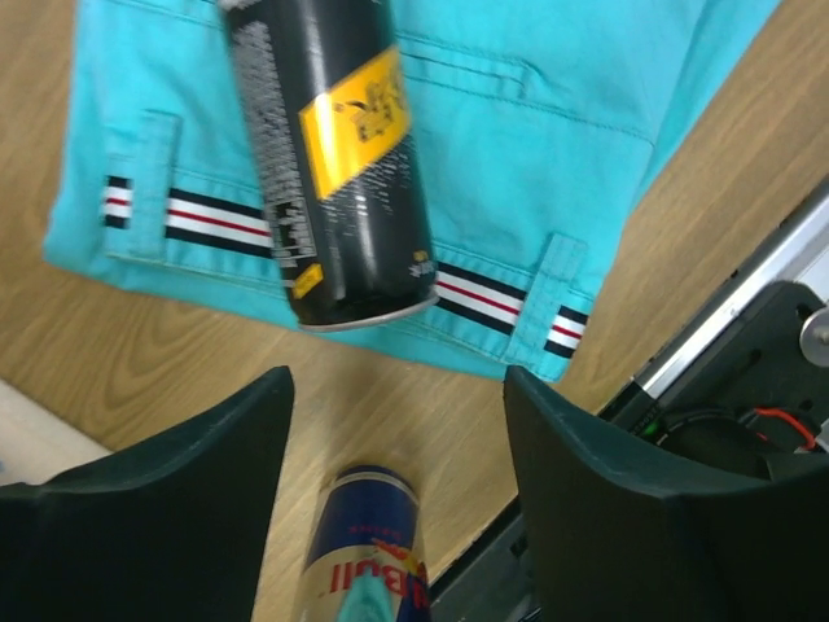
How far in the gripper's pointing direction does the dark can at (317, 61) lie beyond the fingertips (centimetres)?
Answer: about 7.1 cm
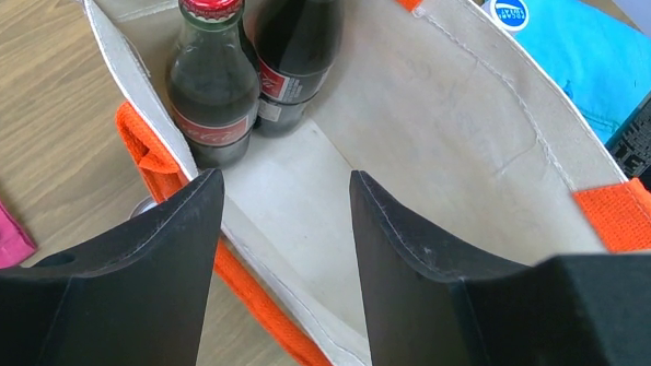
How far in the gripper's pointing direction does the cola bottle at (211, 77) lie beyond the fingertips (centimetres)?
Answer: about 8.5 cm
